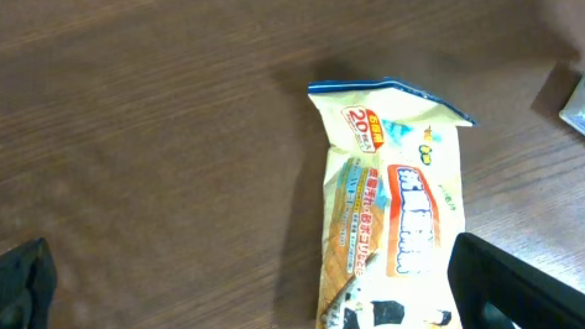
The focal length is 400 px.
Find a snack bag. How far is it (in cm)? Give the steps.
Pixel: (395, 219)
Endpoints: (324, 209), (462, 207)
Apparent size = √((462 − 324)² + (209 − 207)²) = 138 px
Real size ≈ 11.1 cm
Distance from the camera = focal length × real size / apparent size = 400 × 11.1 / 138 = 32.2 cm
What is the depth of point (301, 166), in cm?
34.9
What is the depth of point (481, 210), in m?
0.36
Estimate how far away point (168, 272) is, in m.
0.33
